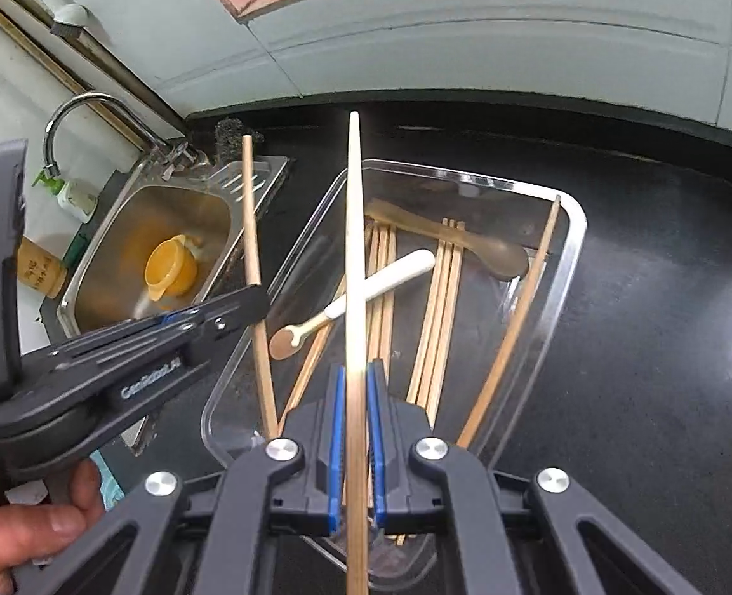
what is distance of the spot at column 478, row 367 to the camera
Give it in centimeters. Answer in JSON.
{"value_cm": 25.5}

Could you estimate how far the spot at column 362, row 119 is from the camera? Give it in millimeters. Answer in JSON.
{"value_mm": 401}

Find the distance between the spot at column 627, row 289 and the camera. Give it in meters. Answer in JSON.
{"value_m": 0.226}

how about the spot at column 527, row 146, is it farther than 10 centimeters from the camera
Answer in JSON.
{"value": true}

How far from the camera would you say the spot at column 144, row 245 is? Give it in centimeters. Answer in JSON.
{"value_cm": 71.3}

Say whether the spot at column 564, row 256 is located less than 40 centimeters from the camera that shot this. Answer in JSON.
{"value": true}

